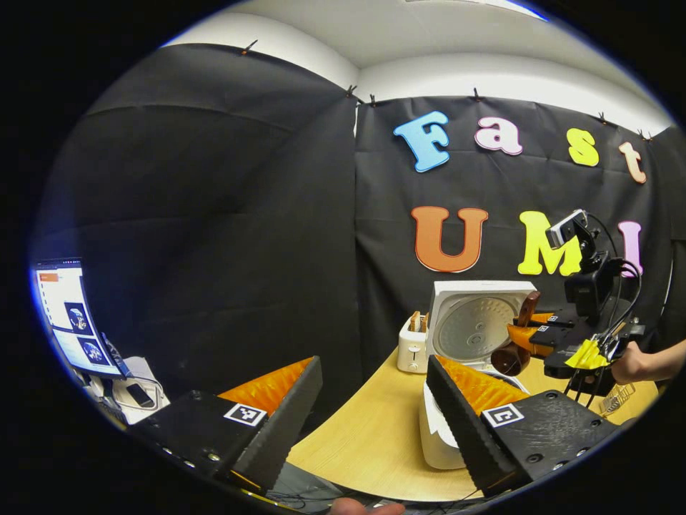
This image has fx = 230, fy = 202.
Input: How far is pixel (284, 287) from me, looking through this camera? Measure in inches.
Output: 31.3
Input: From where this photo was taken, how far away is the white rice cooker at (441, 429)? Measure in inches.
Output: 10.1
Input: Give me the depth of the white toaster at (412, 345). Measure in inches.
Output: 24.3
Input: Can you tell how far pixel (284, 203) is from the camera? Measure in inches.
Output: 30.8
Input: I'd like the distance from the camera to pixel (275, 282). Measure in inches.
Output: 30.3
Input: From the camera's point of view, is pixel (511, 187) or pixel (369, 131) farther away?
Output: pixel (369, 131)
